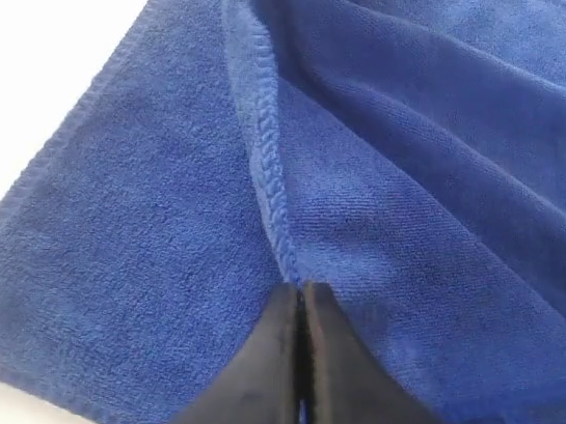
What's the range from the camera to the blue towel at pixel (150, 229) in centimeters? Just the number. 20.0
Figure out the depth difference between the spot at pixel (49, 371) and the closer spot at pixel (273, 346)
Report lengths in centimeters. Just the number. 9.3
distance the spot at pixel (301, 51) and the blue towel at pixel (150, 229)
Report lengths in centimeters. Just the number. 9.8
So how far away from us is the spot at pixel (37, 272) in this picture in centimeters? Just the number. 19.2
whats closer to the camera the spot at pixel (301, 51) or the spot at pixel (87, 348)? spot at pixel (87, 348)
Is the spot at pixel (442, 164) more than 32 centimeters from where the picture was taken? no
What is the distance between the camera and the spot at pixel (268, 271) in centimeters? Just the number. 19.9
